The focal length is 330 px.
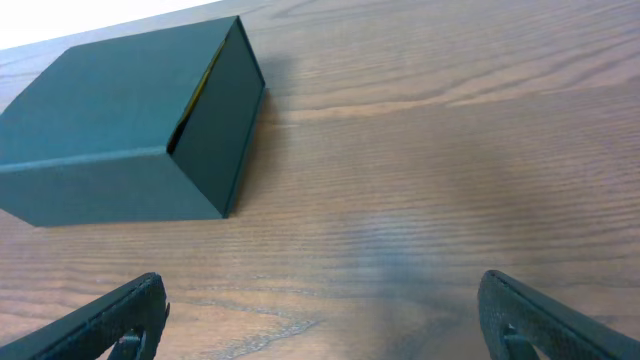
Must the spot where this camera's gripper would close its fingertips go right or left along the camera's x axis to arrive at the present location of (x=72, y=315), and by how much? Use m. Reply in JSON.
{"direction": "left", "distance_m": 0.051}

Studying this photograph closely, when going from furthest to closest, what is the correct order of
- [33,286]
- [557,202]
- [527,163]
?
[33,286]
[527,163]
[557,202]

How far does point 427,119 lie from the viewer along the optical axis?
11.31 inches

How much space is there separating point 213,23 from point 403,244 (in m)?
0.260

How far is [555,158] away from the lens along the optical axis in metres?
0.237

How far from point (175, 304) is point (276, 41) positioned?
1.118 feet

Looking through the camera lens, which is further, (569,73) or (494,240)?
(569,73)

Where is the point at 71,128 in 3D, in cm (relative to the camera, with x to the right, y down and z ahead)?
(-18.2, -3.7, 23.8)

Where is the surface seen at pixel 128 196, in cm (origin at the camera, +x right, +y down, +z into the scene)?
(-14.4, 1.4, 24.7)

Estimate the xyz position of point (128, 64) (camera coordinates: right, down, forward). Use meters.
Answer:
(-0.168, -0.101, 0.286)

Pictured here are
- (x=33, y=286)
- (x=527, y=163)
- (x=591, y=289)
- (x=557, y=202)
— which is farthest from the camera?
(x=33, y=286)

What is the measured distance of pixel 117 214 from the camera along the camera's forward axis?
274 mm

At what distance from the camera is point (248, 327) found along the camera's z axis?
21.1cm

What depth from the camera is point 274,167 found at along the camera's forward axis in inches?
11.49

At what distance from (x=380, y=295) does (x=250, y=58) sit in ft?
0.851

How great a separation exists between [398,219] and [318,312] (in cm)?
8.5

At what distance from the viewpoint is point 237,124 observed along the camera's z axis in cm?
29.6

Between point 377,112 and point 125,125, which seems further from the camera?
point 377,112

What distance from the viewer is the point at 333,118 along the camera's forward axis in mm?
314

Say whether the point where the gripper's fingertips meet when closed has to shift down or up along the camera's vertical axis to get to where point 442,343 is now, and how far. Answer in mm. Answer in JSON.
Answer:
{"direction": "down", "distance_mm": 58}

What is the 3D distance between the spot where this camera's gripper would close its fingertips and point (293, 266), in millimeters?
139

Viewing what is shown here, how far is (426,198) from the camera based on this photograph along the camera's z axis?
240mm

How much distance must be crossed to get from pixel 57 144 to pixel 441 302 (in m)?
0.280

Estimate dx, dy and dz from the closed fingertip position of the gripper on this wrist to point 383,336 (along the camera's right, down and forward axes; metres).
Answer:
(0.039, 0.058, 0.096)

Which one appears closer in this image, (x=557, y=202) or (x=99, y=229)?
(x=557, y=202)

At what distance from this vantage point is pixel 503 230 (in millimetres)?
213

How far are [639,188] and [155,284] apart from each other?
0.934 feet
